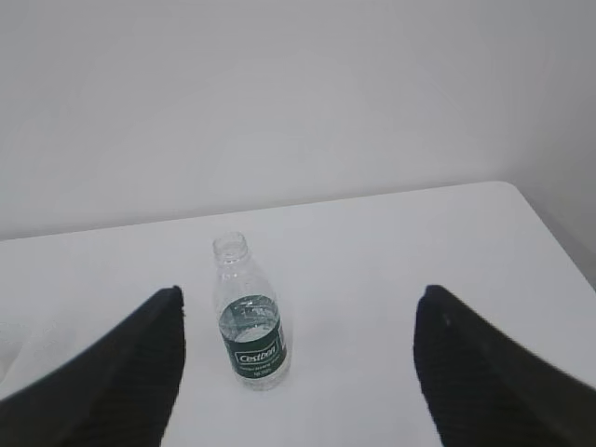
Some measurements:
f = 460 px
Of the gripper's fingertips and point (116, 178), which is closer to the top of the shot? Point (116, 178) is closer to the top edge than the gripper's fingertips.
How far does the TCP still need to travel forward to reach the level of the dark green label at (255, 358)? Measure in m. 0.236 metres more.
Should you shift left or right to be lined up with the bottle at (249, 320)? Left, judging by the image.
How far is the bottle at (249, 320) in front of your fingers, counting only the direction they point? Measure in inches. I'd say 9.2 inches.
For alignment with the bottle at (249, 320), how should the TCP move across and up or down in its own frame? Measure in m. Go 0.038 metres to the left and 0.191 metres down.
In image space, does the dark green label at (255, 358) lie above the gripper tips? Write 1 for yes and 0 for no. 0.
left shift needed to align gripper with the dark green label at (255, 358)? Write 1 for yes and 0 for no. 1
